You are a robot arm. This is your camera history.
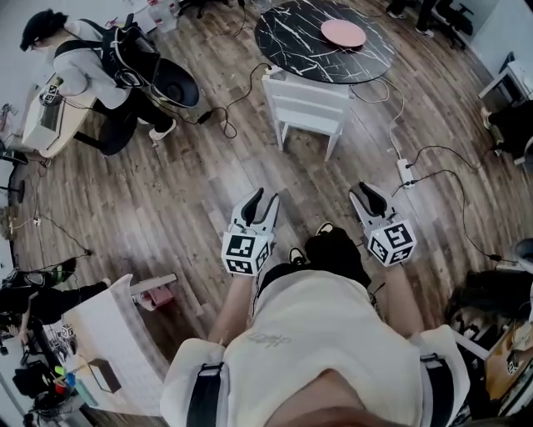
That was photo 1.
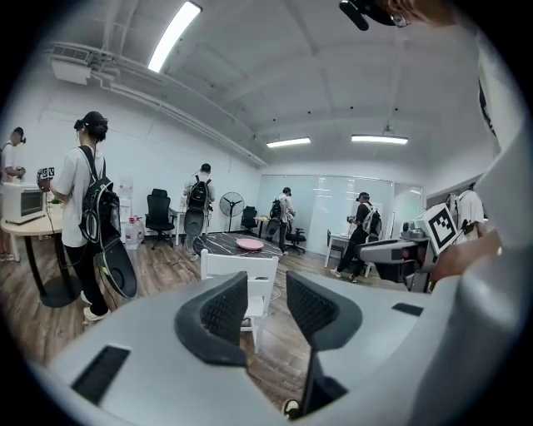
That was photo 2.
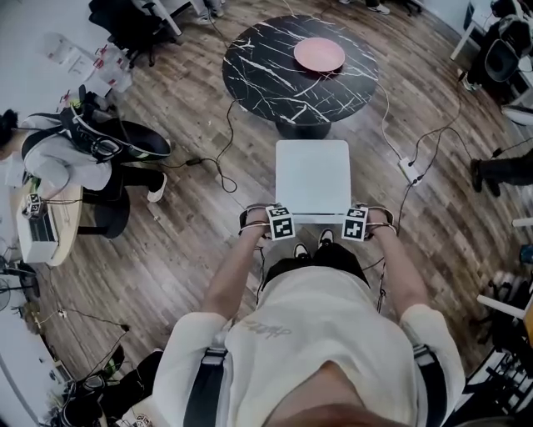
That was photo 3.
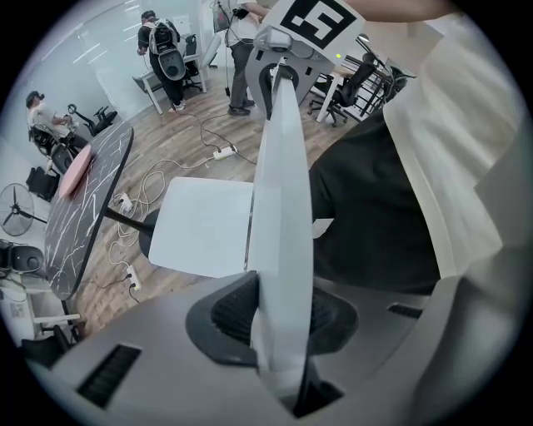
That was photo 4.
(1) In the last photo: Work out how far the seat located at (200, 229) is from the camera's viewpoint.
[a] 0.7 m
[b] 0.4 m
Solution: b
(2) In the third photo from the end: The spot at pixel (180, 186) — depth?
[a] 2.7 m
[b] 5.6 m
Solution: a
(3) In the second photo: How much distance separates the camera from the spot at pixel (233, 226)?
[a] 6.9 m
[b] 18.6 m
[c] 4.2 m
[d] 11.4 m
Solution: c
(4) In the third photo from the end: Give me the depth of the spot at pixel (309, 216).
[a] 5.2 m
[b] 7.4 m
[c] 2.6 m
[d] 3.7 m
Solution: d
